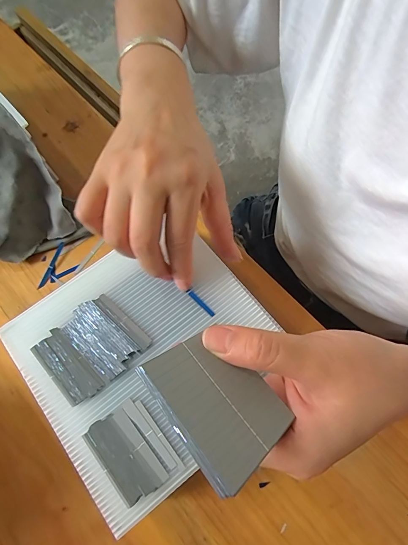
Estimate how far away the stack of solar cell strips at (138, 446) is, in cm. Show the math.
Endpoints: (108, 414), (158, 488)
True span ~ 5.7 cm
Span in the image = sqrt((158 - 108)**2 + (488 - 414)**2) = 89 px
Focal length ~ 330 px
Depth = focal length * true span / span in the image = 330 * 5.7 / 89 = 21.1 cm
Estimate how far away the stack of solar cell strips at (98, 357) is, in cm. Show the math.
Endpoints: (53, 382), (128, 317)
True span ~ 7.1 cm
Span in the image = sqrt((128 - 53)**2 + (382 - 317)**2) = 99 px
Depth = focal length * true span / span in the image = 330 * 7.1 / 99 = 23.7 cm
